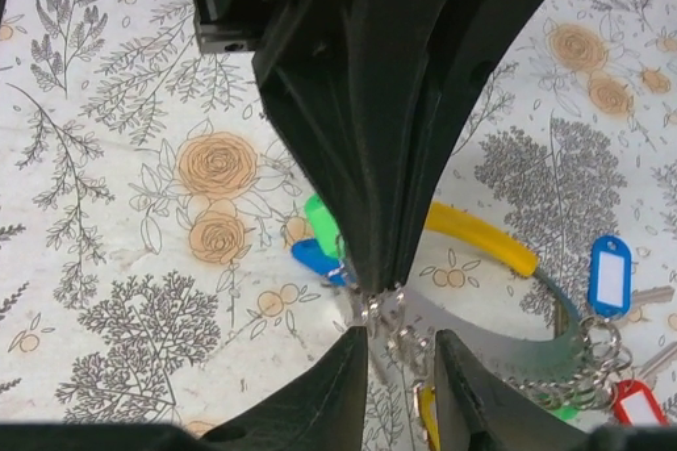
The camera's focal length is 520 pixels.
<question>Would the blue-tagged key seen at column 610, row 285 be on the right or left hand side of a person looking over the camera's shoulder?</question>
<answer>right</answer>
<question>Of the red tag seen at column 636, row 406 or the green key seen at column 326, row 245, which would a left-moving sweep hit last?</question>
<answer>the green key</answer>
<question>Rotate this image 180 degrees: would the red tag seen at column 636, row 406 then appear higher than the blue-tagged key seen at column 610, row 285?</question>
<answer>yes</answer>
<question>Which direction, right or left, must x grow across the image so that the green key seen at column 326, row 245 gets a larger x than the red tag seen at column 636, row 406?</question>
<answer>left</answer>
